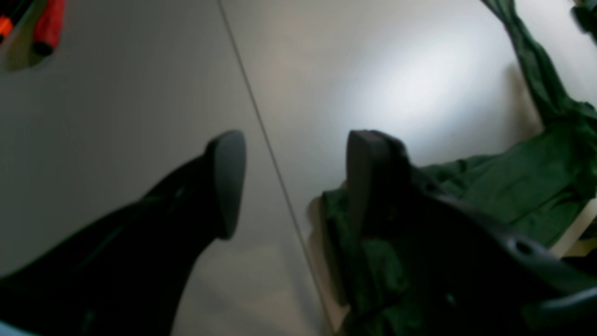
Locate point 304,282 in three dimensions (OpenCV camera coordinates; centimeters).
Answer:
(0.1, 9.0, 20.3)

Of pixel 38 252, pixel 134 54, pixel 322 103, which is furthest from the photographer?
pixel 322 103

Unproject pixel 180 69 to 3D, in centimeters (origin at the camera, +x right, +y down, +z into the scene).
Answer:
(-10.7, -8.8, 21.9)

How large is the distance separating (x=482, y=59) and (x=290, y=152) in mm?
374

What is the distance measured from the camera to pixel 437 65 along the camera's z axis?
35.2 cm

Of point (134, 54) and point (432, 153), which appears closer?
point (134, 54)

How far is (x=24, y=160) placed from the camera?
16.2 centimetres

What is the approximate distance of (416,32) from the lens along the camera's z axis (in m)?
0.358

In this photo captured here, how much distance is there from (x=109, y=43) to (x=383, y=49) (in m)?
0.291

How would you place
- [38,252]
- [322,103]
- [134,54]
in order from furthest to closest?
[322,103] > [134,54] > [38,252]

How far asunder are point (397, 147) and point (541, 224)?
366 mm

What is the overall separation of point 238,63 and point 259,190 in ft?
0.410

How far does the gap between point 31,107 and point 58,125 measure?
0.070ft

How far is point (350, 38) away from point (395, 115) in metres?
0.108

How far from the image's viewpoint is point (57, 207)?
0.162m

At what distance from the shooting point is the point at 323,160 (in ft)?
0.797

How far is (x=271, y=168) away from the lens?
222mm

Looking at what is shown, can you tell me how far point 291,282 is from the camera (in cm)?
19.9

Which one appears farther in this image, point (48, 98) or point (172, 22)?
point (172, 22)

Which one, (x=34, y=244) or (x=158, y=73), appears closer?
(x=34, y=244)

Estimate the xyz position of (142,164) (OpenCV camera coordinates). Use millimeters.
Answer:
(-120, -5, 187)

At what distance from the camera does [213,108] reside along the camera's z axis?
0.718 feet

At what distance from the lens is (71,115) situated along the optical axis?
0.588ft
